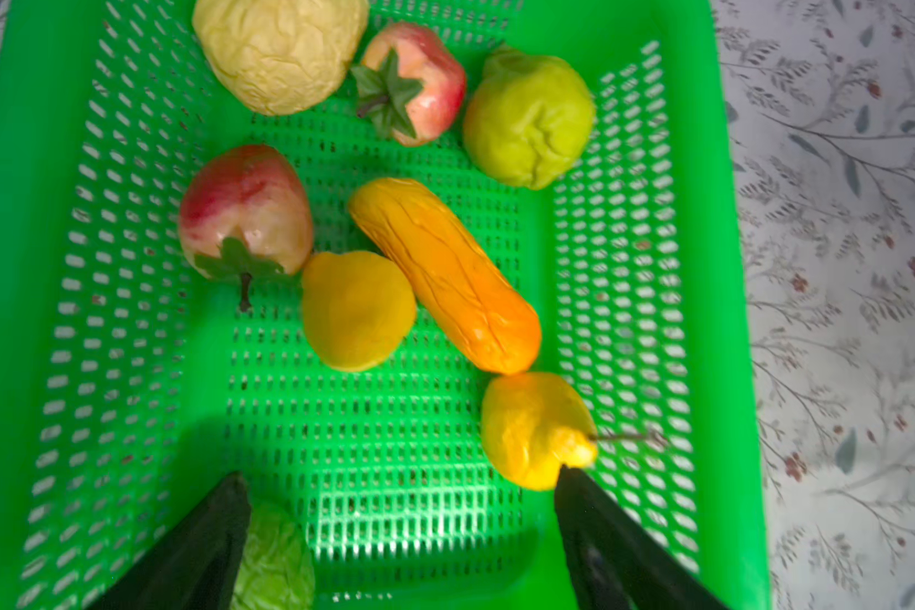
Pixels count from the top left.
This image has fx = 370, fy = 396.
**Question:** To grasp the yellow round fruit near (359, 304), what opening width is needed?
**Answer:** 5.3 cm

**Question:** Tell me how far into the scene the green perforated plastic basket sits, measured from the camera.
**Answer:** 14.3 cm

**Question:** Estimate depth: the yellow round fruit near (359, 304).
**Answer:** 16.4 cm

